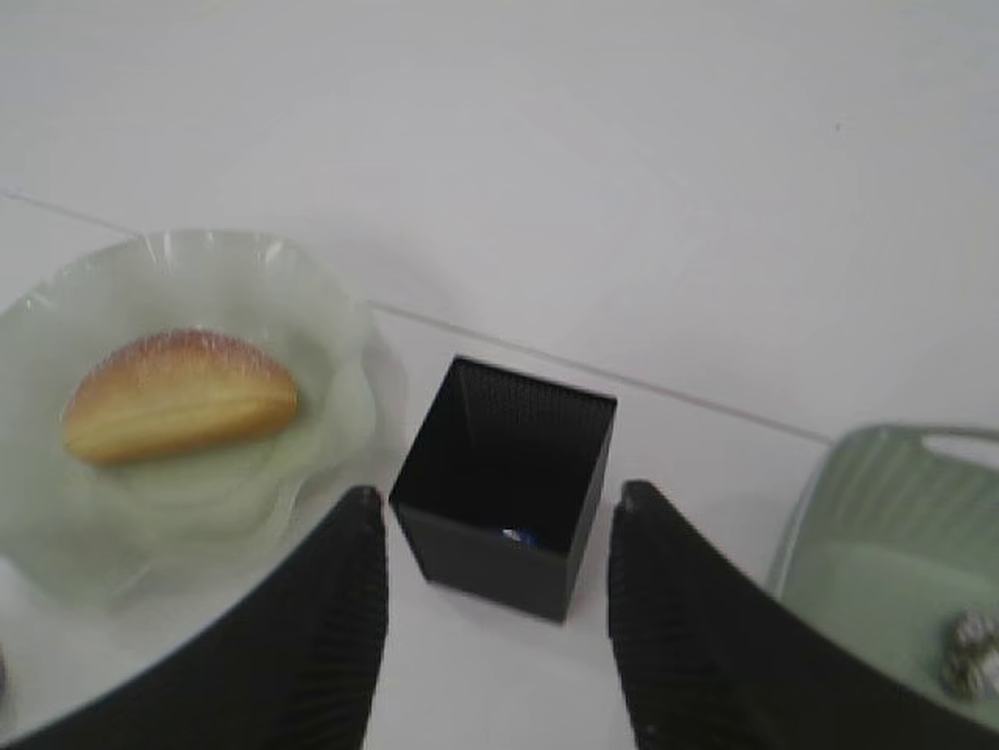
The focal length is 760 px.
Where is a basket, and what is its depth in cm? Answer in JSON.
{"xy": [873, 516], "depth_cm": 36.3}
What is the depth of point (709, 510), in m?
0.392
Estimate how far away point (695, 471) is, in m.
0.405
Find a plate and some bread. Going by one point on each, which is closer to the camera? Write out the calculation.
Plate: pixel (314, 314), depth: about 43.2 cm
Bread: pixel (174, 392), depth: about 37.4 cm
Comparison: 37.4 < 43.2
Closer: bread
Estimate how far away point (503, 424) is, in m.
0.351
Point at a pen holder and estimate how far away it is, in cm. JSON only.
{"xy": [503, 483], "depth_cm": 39.4}
